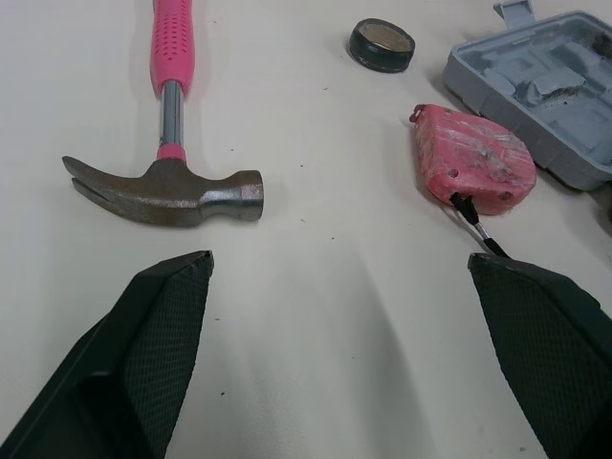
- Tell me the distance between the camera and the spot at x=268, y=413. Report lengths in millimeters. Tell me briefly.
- About 114 millimetres.
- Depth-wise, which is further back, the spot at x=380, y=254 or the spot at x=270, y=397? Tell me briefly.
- That would be the spot at x=380, y=254.
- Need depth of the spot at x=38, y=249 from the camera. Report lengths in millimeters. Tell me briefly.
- Around 126 millimetres.
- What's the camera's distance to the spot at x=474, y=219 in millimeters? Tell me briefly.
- The camera is 172 millimetres from the spot at x=474, y=219.
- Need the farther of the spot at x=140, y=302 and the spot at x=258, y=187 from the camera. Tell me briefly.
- The spot at x=258, y=187 is the farther one.
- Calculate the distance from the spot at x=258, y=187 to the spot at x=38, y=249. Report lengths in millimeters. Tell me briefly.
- Somewhere around 79 millimetres.
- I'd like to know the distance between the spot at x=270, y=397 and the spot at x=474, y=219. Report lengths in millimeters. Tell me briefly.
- About 119 millimetres.
